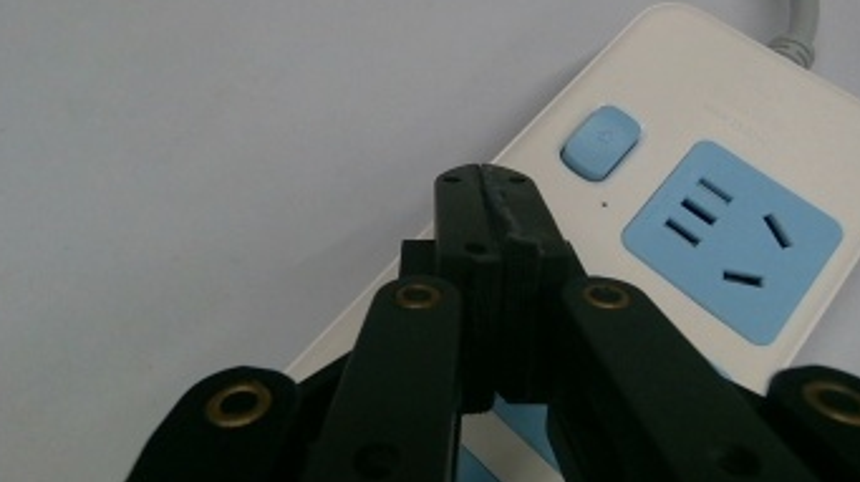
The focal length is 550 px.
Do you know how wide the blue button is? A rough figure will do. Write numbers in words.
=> one centimetre
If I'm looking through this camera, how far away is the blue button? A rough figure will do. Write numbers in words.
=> twelve centimetres
